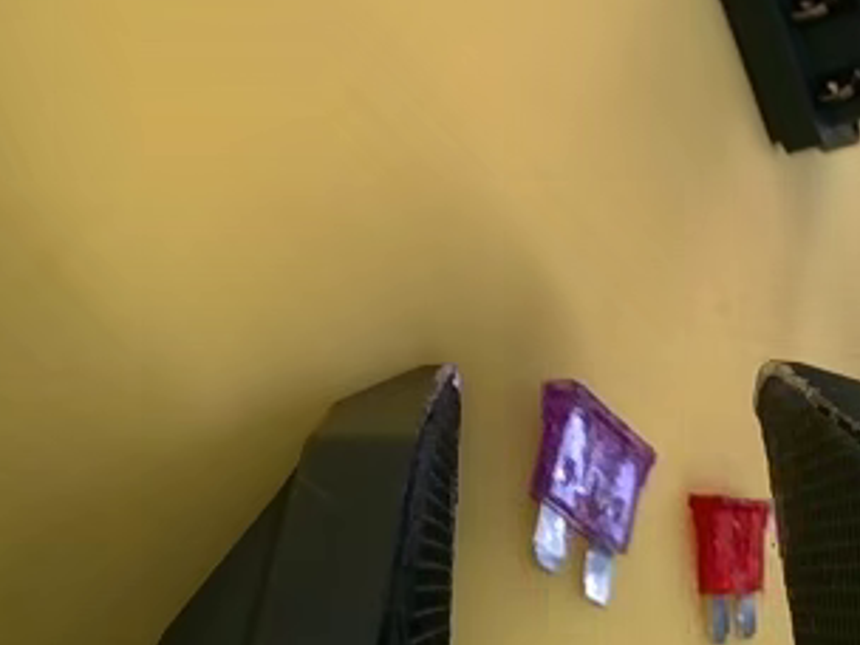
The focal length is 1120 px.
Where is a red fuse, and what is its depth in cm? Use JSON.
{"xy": [734, 527], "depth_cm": 14.4}
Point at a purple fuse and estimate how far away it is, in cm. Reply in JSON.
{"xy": [595, 465], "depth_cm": 11.8}
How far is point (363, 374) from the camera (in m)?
0.094
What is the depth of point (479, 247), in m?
0.113
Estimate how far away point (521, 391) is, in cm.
11.4
